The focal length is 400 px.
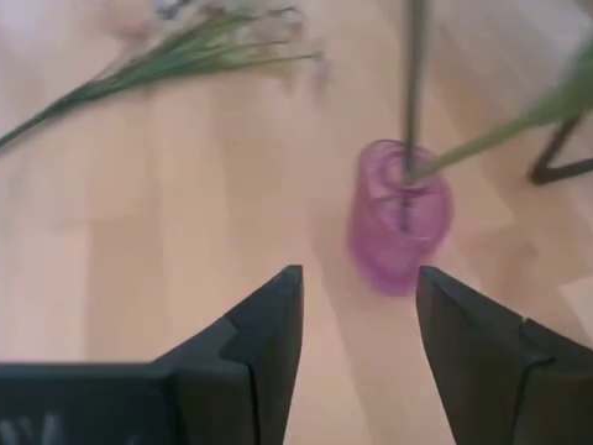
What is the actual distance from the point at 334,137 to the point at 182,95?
0.135 meters

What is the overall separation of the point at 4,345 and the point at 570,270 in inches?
13.46

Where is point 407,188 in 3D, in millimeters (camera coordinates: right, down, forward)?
(54, -17, 191)

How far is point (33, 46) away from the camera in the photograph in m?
0.380

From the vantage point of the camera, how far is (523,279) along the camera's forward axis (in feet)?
0.802

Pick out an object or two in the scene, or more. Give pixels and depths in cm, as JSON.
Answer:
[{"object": "purple vase", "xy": [402, 229], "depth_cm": 19.5}]

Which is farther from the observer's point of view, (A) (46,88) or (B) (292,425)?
(A) (46,88)

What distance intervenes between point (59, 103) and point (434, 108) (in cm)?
30.9

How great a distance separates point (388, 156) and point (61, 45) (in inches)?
13.56

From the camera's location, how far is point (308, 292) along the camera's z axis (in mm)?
244

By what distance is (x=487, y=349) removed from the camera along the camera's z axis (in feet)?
0.223

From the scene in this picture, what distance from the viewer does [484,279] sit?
0.245 meters

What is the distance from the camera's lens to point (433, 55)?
368mm

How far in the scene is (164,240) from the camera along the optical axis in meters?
0.266

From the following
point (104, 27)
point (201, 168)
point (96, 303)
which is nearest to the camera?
point (96, 303)

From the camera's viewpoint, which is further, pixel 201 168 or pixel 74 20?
pixel 74 20

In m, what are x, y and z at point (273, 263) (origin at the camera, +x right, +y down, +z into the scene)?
(-0.014, 0.026, 0.255)

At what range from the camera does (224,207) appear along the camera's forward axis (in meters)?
0.279
